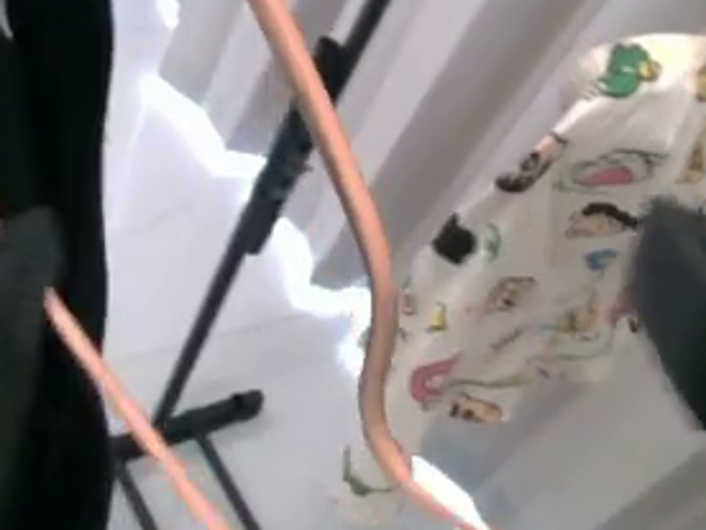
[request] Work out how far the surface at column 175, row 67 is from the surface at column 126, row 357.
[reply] 0.74 metres
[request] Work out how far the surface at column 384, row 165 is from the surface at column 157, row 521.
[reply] 0.71 metres
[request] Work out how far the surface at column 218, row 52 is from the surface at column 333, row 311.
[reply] 0.58 metres
